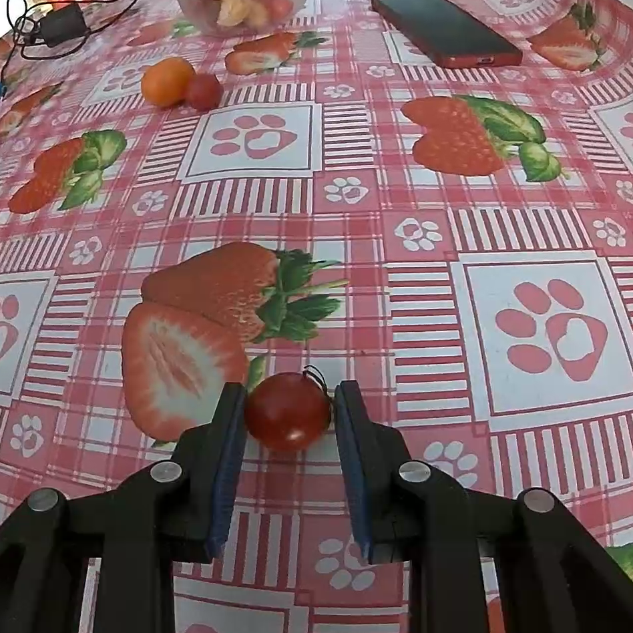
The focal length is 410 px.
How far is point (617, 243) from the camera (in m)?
0.14
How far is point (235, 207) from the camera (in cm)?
18.5
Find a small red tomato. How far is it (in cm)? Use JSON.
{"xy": [288, 410], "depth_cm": 10.9}
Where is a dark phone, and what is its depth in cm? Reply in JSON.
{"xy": [447, 30], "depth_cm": 26.4}
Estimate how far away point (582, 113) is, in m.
0.20
